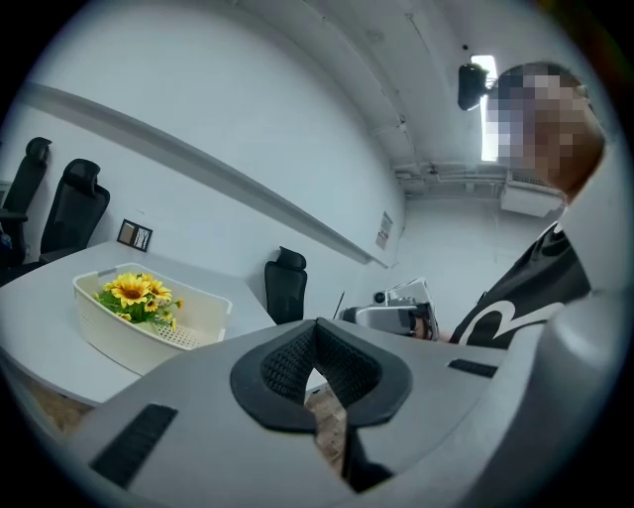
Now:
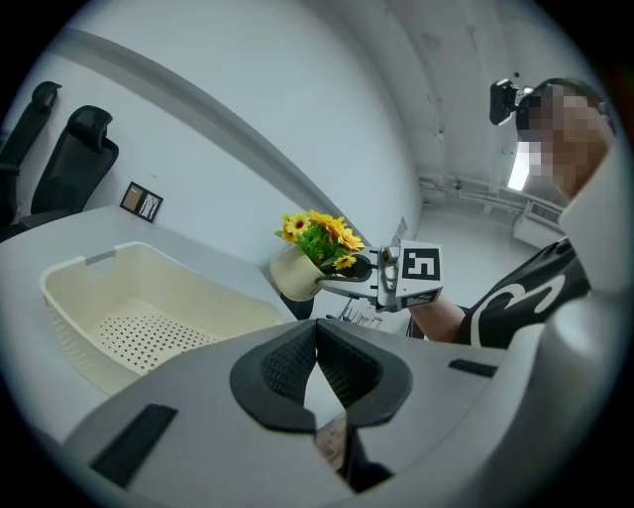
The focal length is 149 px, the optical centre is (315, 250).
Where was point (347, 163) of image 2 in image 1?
[312, 172]
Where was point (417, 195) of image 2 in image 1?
[397, 188]
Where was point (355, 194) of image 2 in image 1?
[326, 200]
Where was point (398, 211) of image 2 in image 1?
[379, 208]
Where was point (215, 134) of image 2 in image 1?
[189, 170]
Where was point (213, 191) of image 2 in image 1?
[195, 219]
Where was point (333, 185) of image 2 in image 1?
[302, 195]
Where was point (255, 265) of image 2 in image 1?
[241, 278]
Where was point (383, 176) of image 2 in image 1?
[354, 176]
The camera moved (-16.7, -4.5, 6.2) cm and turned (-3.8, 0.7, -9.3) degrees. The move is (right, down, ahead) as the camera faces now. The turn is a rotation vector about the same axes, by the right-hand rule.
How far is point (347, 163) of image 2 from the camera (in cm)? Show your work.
Same point in image 1: (312, 172)
Lens distortion: too large to triangulate
Estimated depth ≈ 101.5 cm
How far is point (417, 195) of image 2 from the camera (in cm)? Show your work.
Same point in image 1: (397, 188)
Lens distortion: too large to triangulate
Estimated depth ≈ 197.6 cm
